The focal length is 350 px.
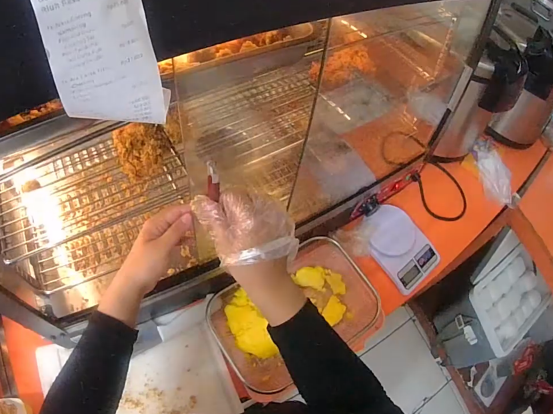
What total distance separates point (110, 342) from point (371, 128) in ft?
2.292

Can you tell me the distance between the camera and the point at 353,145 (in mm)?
808

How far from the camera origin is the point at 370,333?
26.19 inches

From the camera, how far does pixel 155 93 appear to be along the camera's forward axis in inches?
7.08

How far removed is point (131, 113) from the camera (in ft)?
0.586

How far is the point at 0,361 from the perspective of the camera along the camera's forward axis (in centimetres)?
49.1

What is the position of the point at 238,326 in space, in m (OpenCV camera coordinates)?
(-0.059, 0.216, 0.607)

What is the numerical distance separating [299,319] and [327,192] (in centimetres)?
32.7

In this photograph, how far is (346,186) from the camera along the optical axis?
0.699m

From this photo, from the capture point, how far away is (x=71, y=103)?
0.151 meters

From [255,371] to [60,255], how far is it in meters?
0.408

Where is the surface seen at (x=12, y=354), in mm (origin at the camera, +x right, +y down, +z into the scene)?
(-491, 319, 508)

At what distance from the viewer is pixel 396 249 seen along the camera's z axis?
751mm

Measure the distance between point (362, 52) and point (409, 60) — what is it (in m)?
0.180

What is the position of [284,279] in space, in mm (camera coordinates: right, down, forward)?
(11, 78, 376)

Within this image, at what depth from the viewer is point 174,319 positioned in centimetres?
60.5
